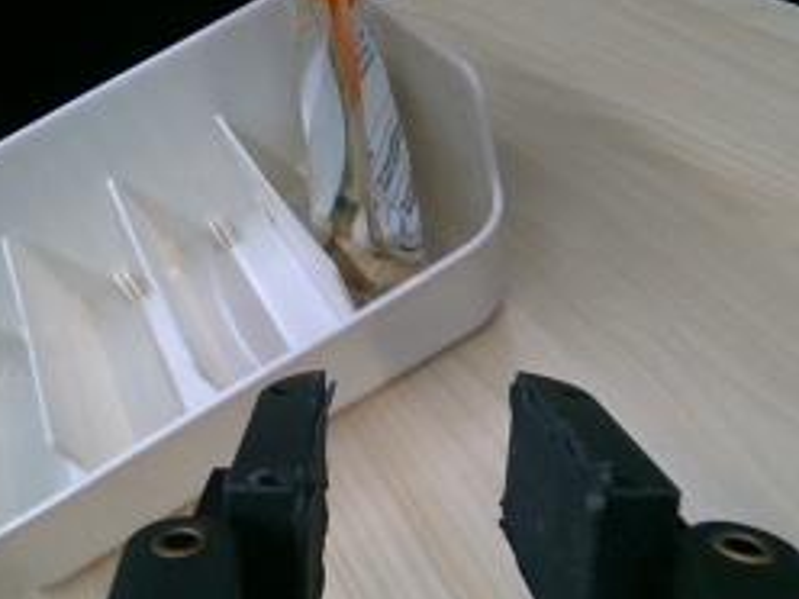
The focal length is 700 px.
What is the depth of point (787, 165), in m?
0.269
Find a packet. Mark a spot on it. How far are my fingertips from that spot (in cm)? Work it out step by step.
Where the fingertips would meet: pixel (405, 430), depth ≈ 11.2 cm
Packet: pixel (362, 194), depth ≈ 23.1 cm
Ahead = object depth − fingertip depth = 23.1 − 11.2 = 11.9 cm
Right of the fingertips ≈ -0.4 cm
Down from the fingertips ≈ -6.9 cm
Straight-line distance = √(ahead² + right² + down²) = √(11.9² + (-0.4)² + (-6.9)²) = 13.8 cm
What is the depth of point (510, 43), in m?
0.374
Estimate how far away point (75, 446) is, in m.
0.235
